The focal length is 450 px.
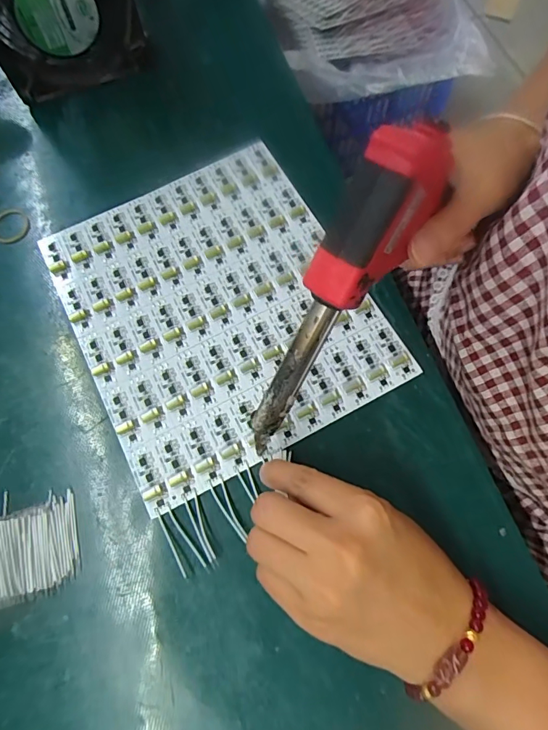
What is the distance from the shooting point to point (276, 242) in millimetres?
340

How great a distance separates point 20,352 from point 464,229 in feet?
0.978

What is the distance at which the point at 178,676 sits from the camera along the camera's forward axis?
24.6cm

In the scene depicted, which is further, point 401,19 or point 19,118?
point 401,19

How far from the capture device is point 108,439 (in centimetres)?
29.4

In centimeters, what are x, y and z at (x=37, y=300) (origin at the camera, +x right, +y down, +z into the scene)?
(-17.4, -4.8, 33.0)

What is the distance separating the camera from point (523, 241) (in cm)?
22.9

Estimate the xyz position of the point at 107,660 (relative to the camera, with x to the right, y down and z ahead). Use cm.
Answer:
(-9.3, 16.6, 25.1)

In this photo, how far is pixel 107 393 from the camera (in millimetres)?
304

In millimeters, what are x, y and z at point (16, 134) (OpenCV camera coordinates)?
(-224, -202, 389)

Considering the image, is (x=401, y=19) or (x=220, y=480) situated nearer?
(x=220, y=480)

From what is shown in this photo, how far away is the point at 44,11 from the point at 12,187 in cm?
13.2

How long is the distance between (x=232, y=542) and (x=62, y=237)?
261 mm

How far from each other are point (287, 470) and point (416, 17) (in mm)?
919

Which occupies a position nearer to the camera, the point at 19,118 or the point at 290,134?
the point at 19,118

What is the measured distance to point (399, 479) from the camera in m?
0.277

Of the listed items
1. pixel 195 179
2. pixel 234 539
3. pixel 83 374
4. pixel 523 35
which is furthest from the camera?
pixel 523 35

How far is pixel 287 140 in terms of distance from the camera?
2.776 ft

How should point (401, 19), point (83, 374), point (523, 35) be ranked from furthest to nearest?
point (523, 35) > point (401, 19) > point (83, 374)

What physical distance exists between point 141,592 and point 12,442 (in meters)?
0.130

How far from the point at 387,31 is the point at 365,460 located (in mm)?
849

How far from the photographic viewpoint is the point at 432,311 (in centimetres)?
39.9

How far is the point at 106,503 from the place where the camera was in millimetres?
280
